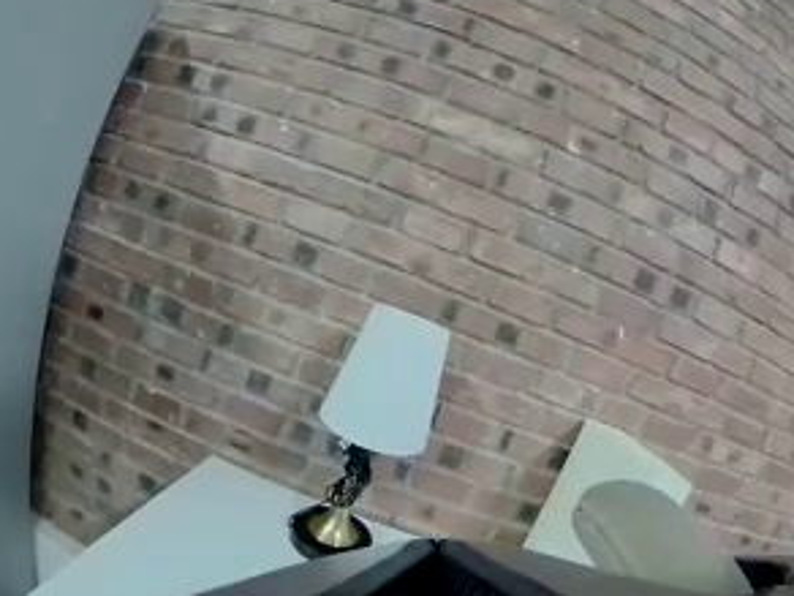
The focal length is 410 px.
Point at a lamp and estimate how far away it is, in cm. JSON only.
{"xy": [382, 398], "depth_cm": 51.9}
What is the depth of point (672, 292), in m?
0.695
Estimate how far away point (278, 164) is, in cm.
64.1
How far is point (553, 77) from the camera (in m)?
0.641
